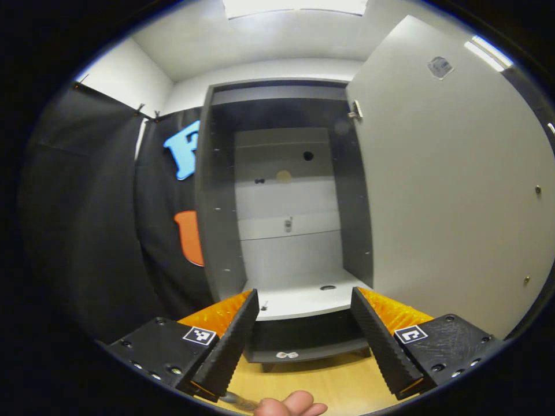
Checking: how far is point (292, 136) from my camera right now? 25.1 inches
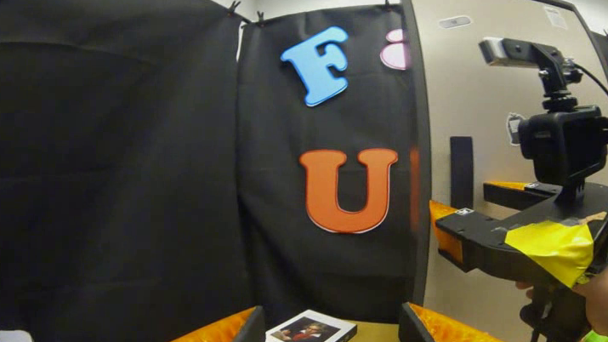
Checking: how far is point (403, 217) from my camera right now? 28.4 inches
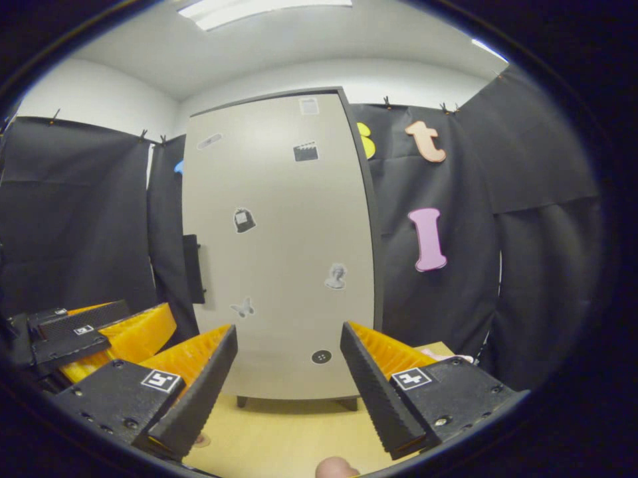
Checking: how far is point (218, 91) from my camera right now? 45.9 inches
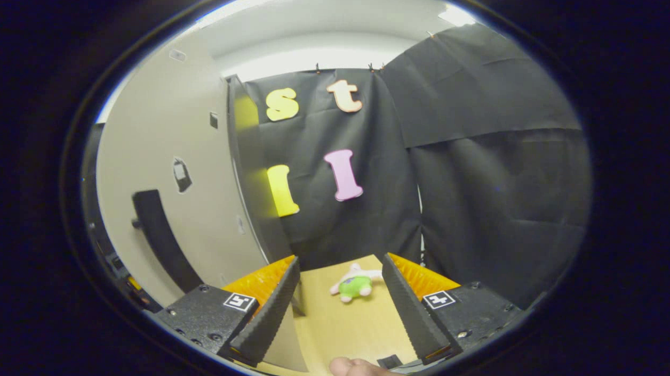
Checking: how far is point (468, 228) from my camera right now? 26.0 inches
